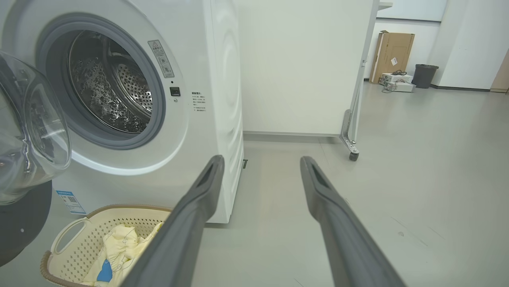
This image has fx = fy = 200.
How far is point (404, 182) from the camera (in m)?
0.904
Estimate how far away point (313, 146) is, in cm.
121.8
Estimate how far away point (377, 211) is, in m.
0.759
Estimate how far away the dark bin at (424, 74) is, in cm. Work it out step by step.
Actual size ≈ 28.0 cm
Opposite edges: (422, 87), (427, 64)
Apparent size = √((427 - 422)² + (87 - 64)²) = 24 px
Depth = focal length · actual size / apparent size = 200 · 28.0 / 24 = 233.3 cm
